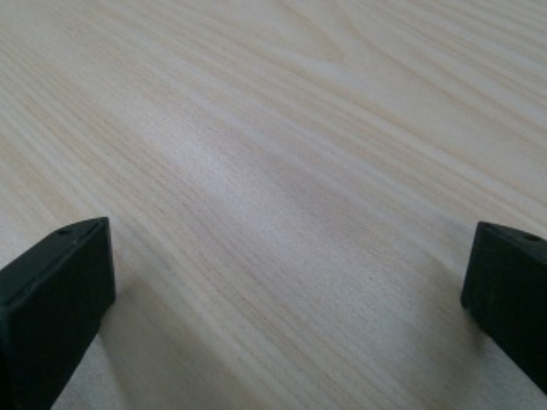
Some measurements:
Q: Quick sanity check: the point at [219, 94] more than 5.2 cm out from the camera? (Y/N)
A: Y
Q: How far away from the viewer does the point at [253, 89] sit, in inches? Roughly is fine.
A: 5 in
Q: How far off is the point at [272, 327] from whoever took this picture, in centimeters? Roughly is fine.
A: 10 cm
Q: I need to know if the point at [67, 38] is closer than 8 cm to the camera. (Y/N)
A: N
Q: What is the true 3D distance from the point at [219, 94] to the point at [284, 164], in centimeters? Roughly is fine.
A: 4 cm
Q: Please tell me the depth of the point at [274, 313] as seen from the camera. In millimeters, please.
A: 97 mm
